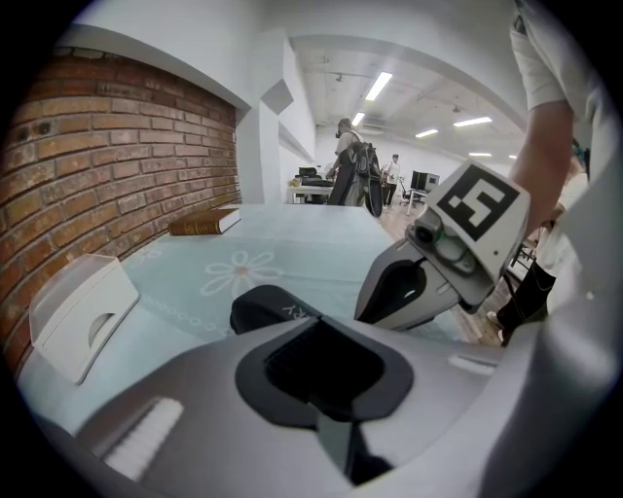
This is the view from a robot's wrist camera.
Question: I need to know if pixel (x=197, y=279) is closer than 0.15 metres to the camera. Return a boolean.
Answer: False

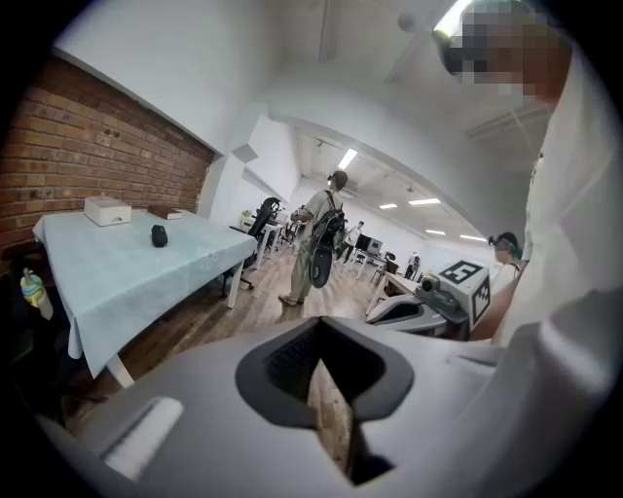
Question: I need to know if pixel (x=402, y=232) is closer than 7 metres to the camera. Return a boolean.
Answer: True

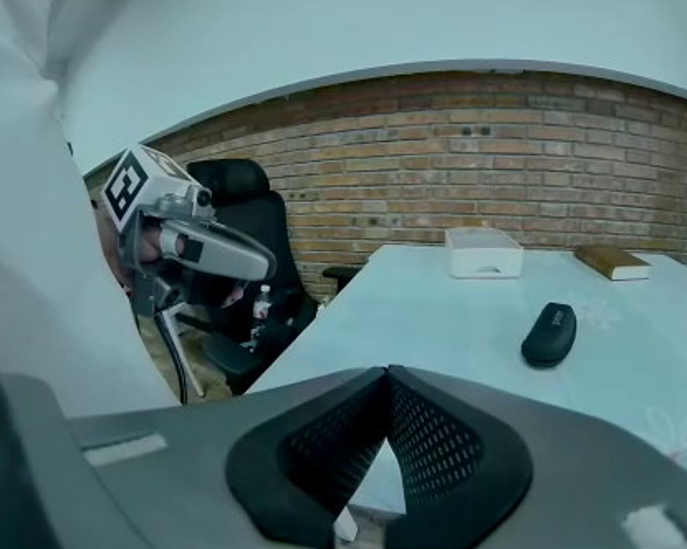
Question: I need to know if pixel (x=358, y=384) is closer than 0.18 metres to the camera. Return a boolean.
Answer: True

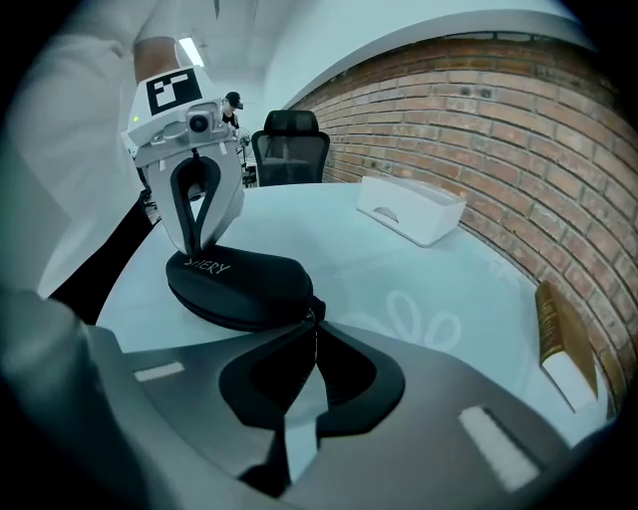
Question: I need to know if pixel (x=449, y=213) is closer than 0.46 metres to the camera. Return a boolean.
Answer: True

